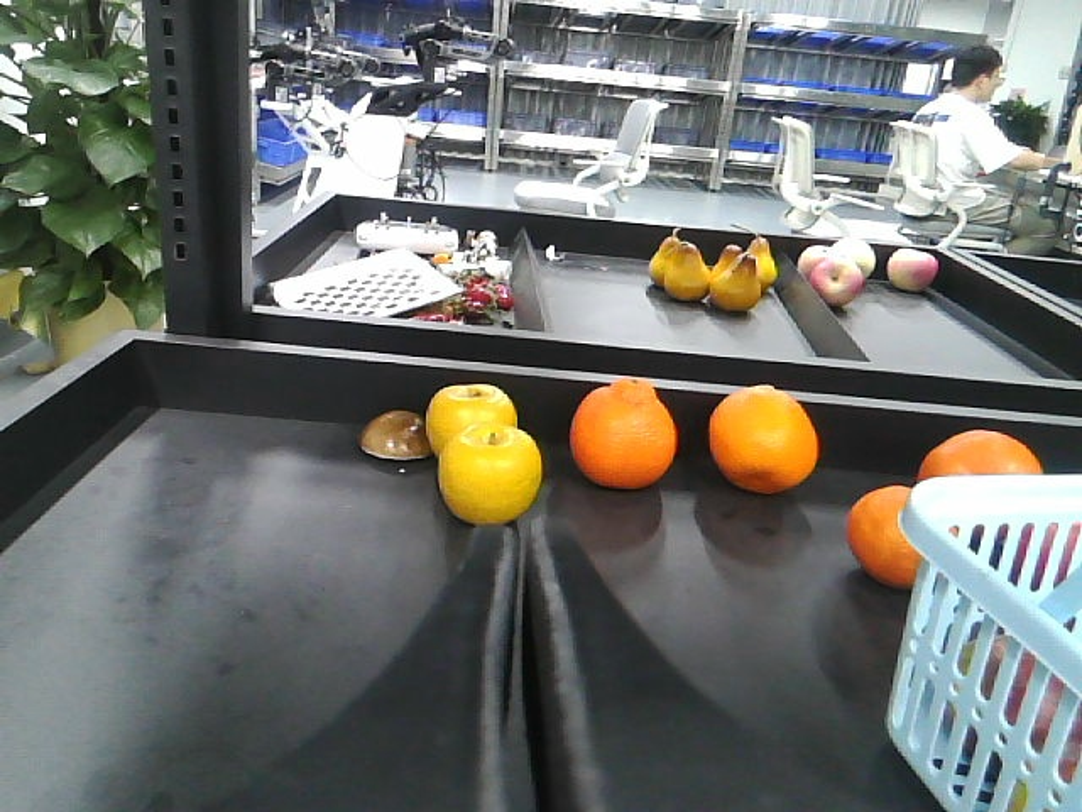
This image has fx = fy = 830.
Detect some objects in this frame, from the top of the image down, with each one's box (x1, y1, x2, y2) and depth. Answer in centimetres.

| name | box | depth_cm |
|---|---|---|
| yellow pear | [649, 228, 681, 286] | 140.7 |
| yellow pear | [747, 235, 778, 293] | 145.0 |
| yellow pear | [664, 242, 710, 301] | 134.0 |
| yellow pear | [712, 244, 744, 279] | 135.0 |
| pink apple | [796, 245, 830, 277] | 148.3 |
| pink apple | [886, 247, 938, 293] | 153.3 |
| pink apple | [808, 254, 866, 306] | 137.2 |
| yellow pear | [708, 254, 762, 311] | 130.1 |
| orange fruit | [570, 379, 678, 489] | 71.7 |
| orange fruit | [708, 384, 820, 494] | 72.9 |
| yellow apple | [424, 384, 517, 455] | 72.9 |
| yellow apple | [438, 423, 543, 524] | 64.3 |
| orange fruit | [918, 430, 1043, 480] | 71.0 |
| white plastic basket | [888, 475, 1082, 812] | 40.5 |
| orange fruit | [847, 486, 923, 589] | 63.2 |

